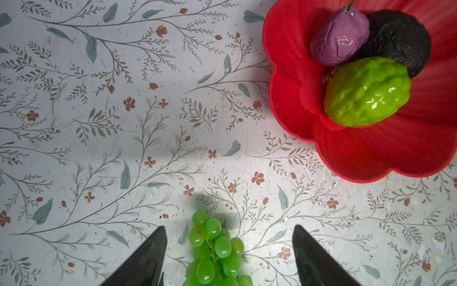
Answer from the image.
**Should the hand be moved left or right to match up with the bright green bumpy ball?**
right

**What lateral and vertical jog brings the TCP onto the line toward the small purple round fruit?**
right: 13.0 centimetres, then up: 10.9 centimetres

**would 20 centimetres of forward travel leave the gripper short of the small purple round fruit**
no

